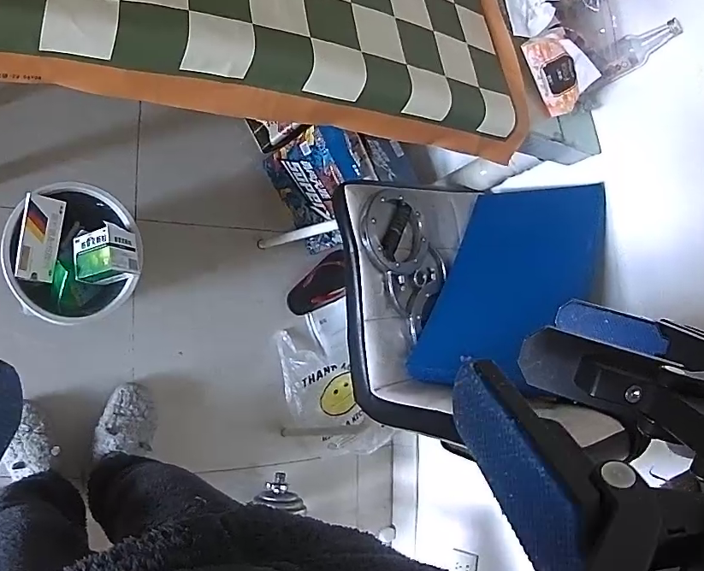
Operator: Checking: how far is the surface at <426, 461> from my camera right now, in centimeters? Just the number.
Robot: 141.4
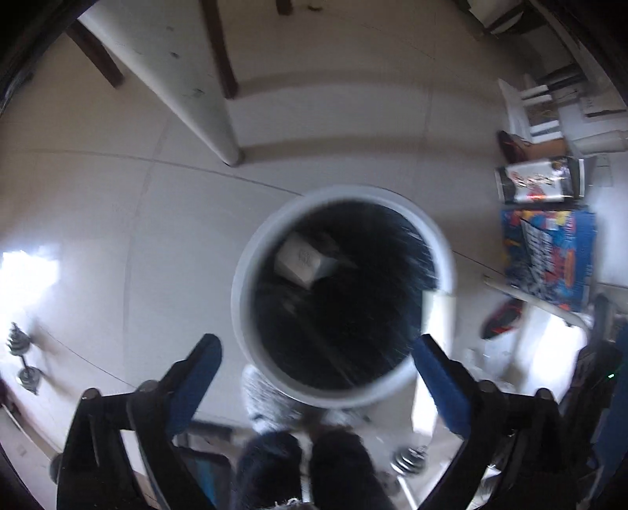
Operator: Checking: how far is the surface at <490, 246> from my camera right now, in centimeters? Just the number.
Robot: 59.3
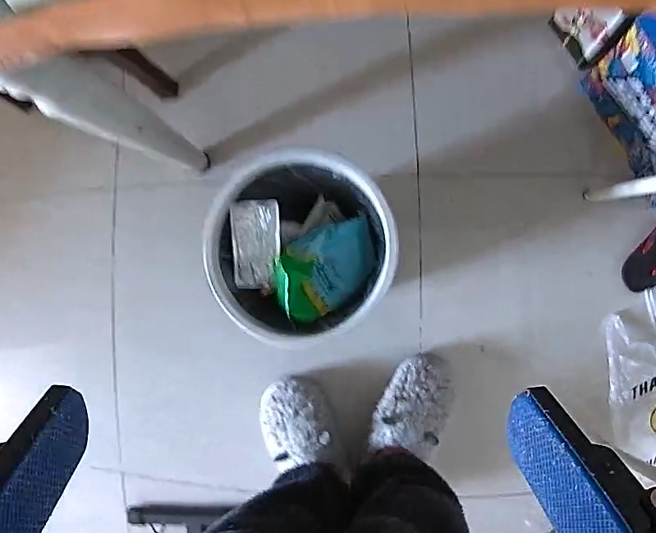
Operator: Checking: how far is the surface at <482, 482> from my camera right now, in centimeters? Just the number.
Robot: 87.5
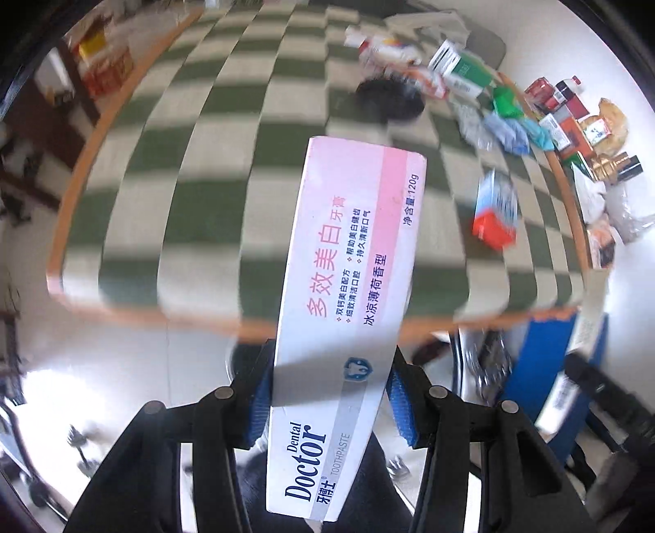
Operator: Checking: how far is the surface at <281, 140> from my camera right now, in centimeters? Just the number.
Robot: 24.0
